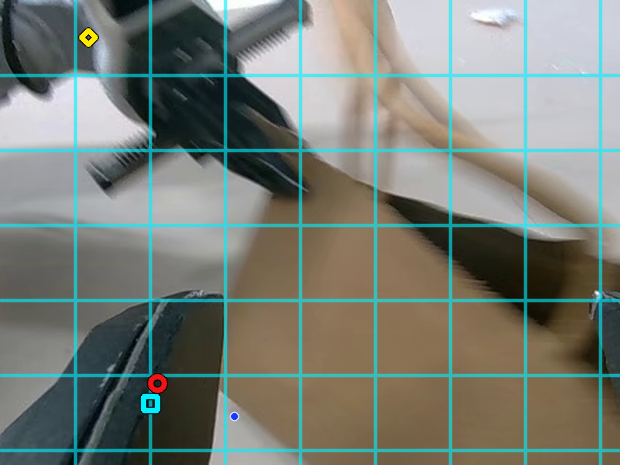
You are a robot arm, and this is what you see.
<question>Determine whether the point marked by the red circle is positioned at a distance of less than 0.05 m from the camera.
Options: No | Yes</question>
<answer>No</answer>
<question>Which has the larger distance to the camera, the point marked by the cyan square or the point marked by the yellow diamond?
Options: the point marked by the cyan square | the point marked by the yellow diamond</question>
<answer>the point marked by the yellow diamond</answer>
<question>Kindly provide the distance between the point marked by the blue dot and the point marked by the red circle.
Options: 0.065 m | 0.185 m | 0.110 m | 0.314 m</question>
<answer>0.185 m</answer>
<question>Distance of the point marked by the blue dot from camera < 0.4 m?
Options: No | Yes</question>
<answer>Yes</answer>
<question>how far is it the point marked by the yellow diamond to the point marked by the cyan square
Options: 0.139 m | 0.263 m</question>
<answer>0.263 m</answer>
